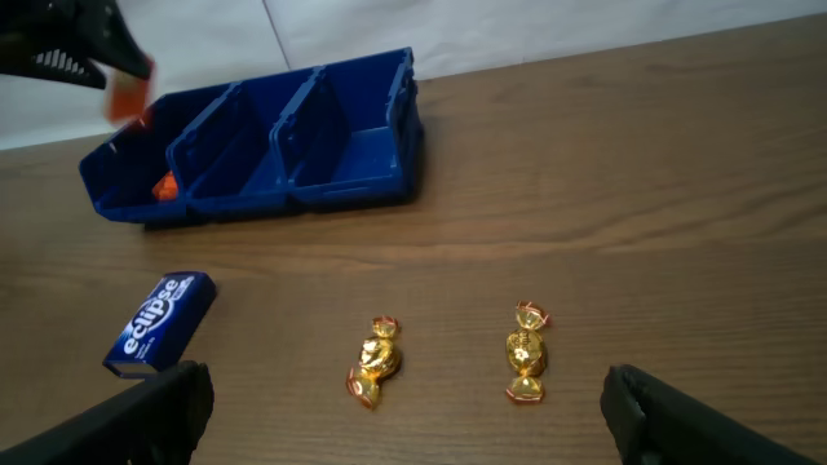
| remaining fingertip advance to the gold candy at (380, 357) (metres) | 0.107 |
| the gold candy at (380, 357) side relative to gripper (left/right) | left |
| fingertips to the blue pack at (159, 330) (metres) | 0.249 |
